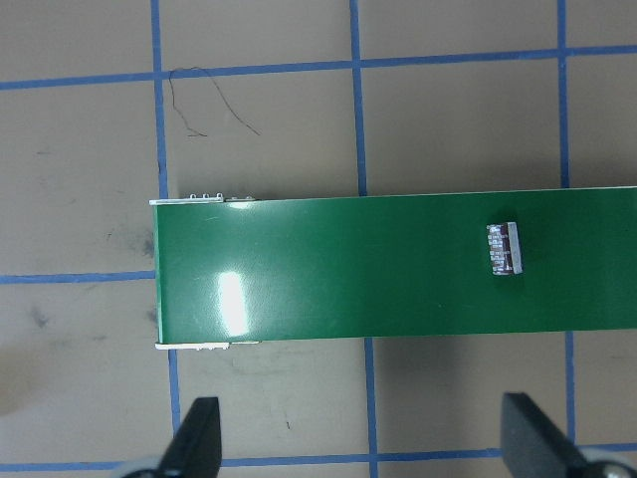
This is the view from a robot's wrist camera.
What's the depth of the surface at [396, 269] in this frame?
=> 49.2 cm
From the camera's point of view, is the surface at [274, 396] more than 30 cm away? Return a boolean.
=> true
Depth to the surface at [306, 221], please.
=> 49.4 cm
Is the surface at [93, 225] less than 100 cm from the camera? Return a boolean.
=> true
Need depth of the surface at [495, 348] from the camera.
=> 55.9 cm
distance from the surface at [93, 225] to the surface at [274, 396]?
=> 30.8 cm
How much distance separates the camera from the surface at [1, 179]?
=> 57.0 cm
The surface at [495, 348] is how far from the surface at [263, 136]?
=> 38.1 cm
